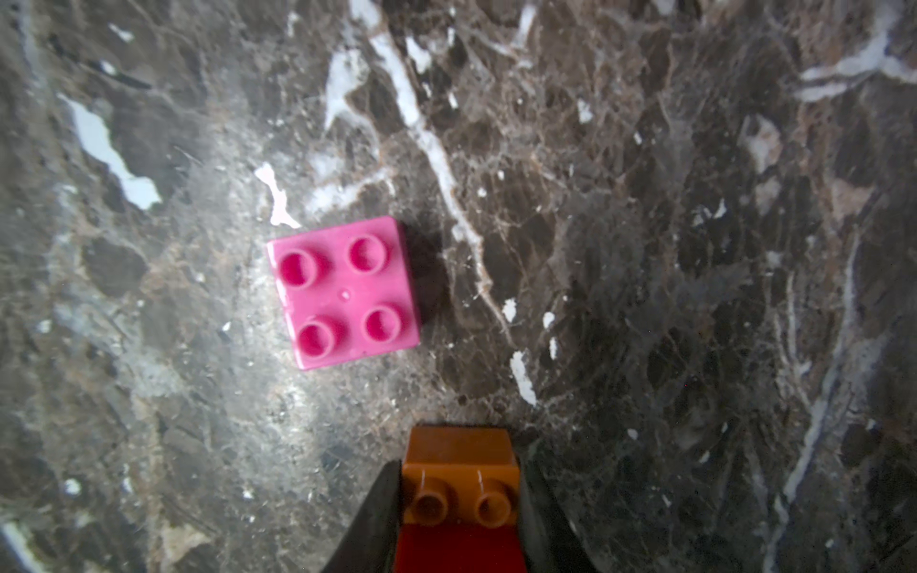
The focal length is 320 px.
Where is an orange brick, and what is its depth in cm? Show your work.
Location: (460, 468)
Endpoints: (401, 474), (519, 479)
Apparent size = sqrt((519 - 401)**2 + (479 - 474)**2) = 118 px
Actual size ~ 3.1 cm
Depth = focal length * actual size / apparent size = 320 * 3.1 / 118 = 8.4 cm
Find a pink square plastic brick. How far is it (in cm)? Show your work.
Location: (342, 275)
Endpoints: (283, 306), (410, 278)
Apparent size = sqrt((410 - 283)**2 + (306 - 278)**2) = 130 px
Actual size ~ 3.1 cm
Depth = focal length * actual size / apparent size = 320 * 3.1 / 130 = 7.6 cm
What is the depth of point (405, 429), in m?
0.107
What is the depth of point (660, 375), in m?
0.111
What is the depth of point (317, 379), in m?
0.103
